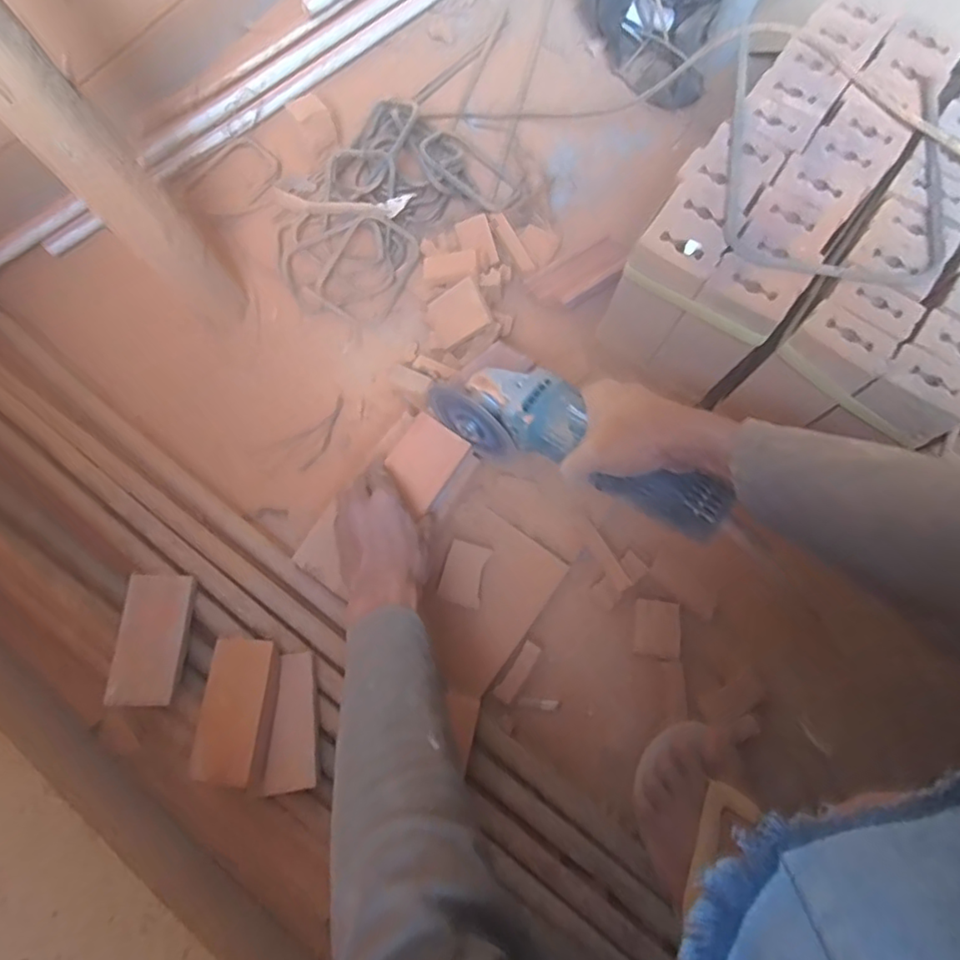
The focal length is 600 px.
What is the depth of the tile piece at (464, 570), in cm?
61.9
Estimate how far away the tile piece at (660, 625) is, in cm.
60.3
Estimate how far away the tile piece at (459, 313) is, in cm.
67.7
